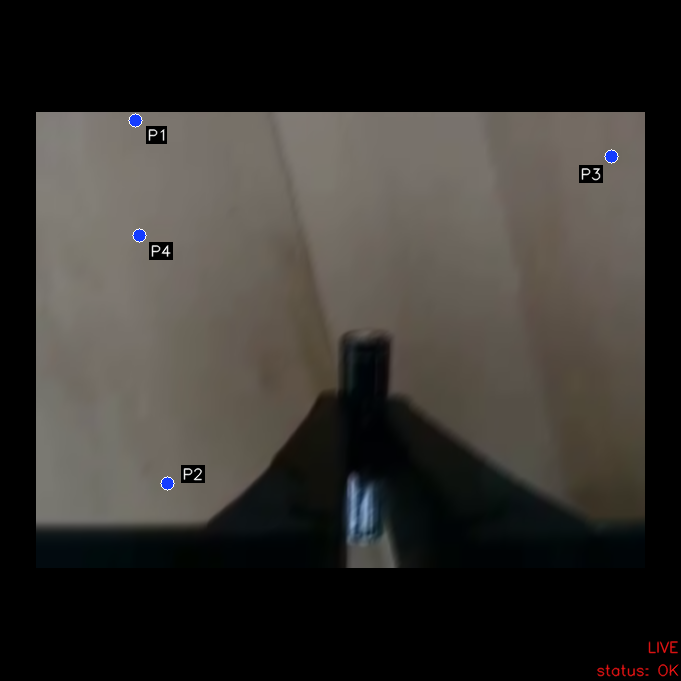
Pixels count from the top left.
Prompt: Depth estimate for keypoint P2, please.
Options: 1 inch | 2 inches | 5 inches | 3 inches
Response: 5 inches

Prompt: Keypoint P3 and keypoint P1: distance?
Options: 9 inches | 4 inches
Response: 4 inches

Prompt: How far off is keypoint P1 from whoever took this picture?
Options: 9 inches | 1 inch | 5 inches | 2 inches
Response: 5 inches

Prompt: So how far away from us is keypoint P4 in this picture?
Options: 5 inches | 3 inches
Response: 5 inches

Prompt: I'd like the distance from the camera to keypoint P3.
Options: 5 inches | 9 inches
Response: 5 inches

